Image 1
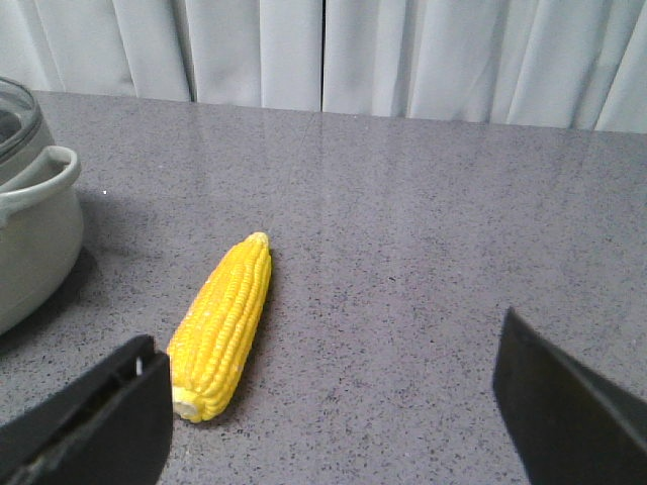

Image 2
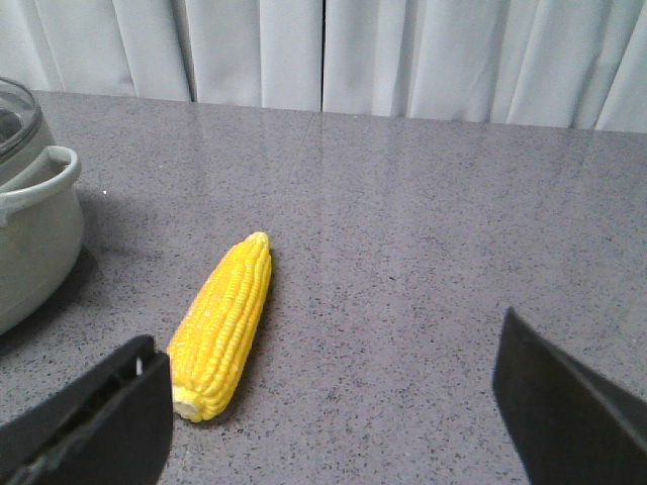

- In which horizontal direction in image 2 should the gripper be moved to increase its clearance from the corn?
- Right
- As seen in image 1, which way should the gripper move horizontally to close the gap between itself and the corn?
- Left
